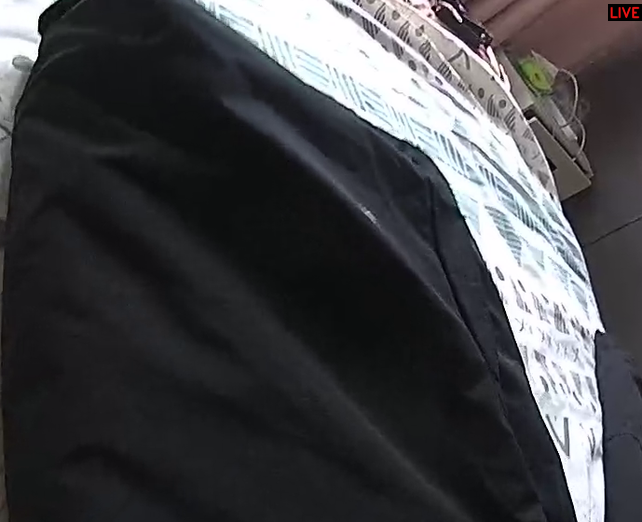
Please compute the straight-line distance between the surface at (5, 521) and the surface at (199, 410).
7.0 cm
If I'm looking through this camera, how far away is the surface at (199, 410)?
15.5 cm
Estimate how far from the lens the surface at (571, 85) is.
159.3 cm
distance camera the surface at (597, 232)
162.9 cm
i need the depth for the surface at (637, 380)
64.0 cm
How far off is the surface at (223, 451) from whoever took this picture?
15.2 cm
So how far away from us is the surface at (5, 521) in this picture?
13.9 cm
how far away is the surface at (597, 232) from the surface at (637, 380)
111.0 cm
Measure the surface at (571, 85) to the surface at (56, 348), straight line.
176.8 cm
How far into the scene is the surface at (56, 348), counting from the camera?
15.1 cm
